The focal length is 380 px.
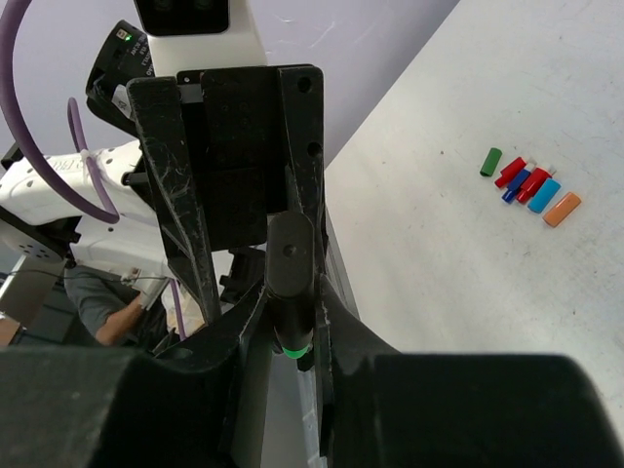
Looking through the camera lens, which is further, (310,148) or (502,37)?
(502,37)

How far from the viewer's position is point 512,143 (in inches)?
15.97

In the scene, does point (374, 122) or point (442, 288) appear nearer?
point (442, 288)

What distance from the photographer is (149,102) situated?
0.169m

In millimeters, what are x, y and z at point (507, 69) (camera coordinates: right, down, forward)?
(237, -206, 458)

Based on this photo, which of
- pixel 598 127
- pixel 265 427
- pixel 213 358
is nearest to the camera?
pixel 213 358

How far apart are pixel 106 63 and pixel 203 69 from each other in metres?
0.089

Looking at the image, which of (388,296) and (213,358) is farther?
(388,296)

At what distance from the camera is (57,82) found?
631 millimetres

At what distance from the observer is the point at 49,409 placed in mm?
31

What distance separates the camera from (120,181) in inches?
13.13

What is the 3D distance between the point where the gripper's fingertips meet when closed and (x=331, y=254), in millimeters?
470

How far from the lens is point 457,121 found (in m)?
0.495

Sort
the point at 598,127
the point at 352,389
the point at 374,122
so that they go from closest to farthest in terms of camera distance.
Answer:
the point at 352,389
the point at 598,127
the point at 374,122

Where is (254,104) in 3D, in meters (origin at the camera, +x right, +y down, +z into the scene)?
(-0.029, -0.068, 0.192)

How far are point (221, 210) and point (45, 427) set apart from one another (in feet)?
0.602

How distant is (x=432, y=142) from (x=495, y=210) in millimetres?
170

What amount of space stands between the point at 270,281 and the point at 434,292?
349 mm

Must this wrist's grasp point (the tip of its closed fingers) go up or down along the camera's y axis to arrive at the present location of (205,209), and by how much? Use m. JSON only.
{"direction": "up", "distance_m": 0.033}

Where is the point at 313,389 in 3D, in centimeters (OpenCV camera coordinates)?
(0.1, 20.0, 50.9)

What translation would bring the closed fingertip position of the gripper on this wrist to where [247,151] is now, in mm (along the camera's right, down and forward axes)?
(-28, -63, 51)

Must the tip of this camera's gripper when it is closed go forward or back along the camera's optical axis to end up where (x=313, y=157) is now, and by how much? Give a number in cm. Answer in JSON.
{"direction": "forward", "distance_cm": 4.1}

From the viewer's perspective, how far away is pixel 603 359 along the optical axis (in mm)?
261

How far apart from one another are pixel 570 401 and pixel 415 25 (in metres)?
0.764

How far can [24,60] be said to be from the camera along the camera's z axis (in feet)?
1.984

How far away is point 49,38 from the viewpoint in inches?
23.27

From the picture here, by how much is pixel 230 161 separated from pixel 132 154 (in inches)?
7.78
